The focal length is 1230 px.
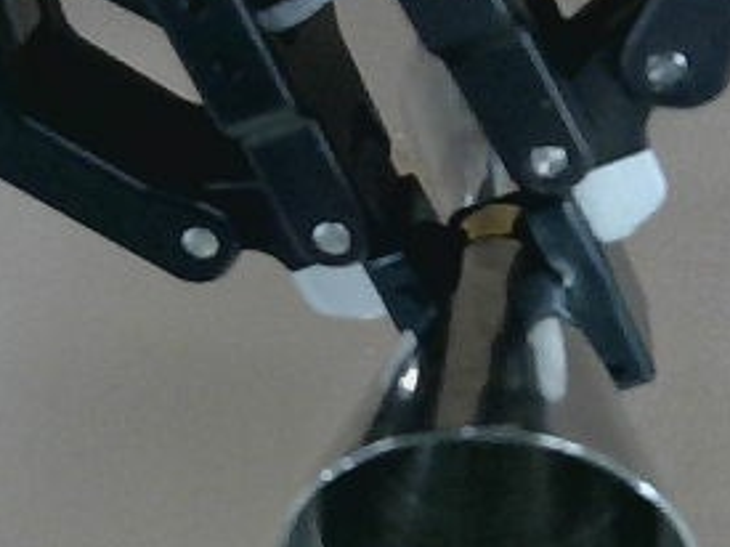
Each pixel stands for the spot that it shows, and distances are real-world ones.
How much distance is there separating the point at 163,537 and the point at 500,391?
279 mm

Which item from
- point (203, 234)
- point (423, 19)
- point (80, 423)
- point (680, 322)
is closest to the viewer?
point (423, 19)

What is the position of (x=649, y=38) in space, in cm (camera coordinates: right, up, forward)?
(2.9, 2.4, 12.7)

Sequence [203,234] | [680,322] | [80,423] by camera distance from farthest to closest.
[80,423], [680,322], [203,234]

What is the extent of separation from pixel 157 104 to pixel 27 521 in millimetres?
263

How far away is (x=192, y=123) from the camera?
15.9cm

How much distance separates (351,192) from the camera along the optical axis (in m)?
0.145

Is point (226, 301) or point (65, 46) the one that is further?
point (226, 301)

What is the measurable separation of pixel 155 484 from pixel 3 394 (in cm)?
5.4

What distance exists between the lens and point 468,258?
153mm

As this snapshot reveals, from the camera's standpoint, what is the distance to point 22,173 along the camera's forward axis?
0.149 m

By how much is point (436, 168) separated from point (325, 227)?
29 millimetres

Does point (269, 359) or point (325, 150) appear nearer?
point (325, 150)

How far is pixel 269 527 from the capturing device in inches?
15.01

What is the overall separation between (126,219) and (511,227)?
4.8 centimetres

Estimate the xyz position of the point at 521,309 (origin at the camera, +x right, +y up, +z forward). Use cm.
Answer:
(1.8, -0.4, 14.1)

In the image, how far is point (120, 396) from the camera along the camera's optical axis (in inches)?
14.58

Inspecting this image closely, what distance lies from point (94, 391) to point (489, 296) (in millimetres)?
248

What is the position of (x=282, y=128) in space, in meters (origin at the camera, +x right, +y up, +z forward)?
(-0.009, 0.016, 0.140)

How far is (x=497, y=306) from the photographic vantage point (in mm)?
143

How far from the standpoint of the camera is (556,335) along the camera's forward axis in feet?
0.461

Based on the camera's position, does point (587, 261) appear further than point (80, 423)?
No

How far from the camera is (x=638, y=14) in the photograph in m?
0.126
